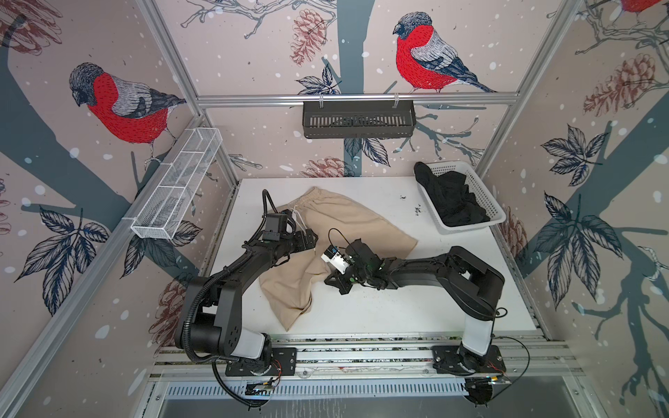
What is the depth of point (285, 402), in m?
0.686
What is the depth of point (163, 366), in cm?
75.3
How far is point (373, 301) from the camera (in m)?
0.862
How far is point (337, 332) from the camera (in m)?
0.802
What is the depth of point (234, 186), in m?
1.258
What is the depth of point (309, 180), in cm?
125.3
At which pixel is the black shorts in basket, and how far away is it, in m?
(449, 192), 1.100 m
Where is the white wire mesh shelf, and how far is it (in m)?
(186, 162), 0.859 m
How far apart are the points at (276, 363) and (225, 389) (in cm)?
14.3
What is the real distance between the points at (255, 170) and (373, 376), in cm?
96.4
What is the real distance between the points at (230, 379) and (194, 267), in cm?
42.0
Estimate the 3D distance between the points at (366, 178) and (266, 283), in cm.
67.1
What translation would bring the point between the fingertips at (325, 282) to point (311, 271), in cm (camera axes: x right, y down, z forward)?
-5.0, -3.3, 1.8
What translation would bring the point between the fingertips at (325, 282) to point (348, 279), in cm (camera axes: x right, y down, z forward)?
7.9, -3.6, -8.2
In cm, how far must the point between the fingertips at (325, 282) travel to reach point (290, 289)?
12.2
